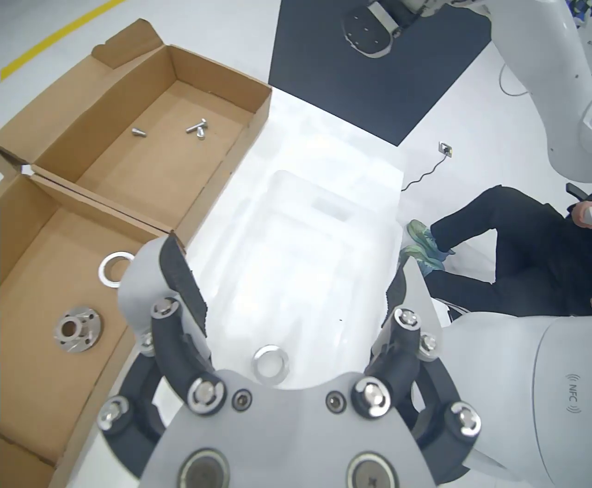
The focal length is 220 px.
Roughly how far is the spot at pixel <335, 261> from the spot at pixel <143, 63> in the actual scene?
0.471 m.
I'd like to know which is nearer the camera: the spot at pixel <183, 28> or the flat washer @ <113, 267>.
The flat washer @ <113, 267>.
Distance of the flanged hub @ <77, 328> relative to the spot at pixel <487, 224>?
1.347 m.
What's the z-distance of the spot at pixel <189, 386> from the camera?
0.063 m.
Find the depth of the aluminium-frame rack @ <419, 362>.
Not in this picture.
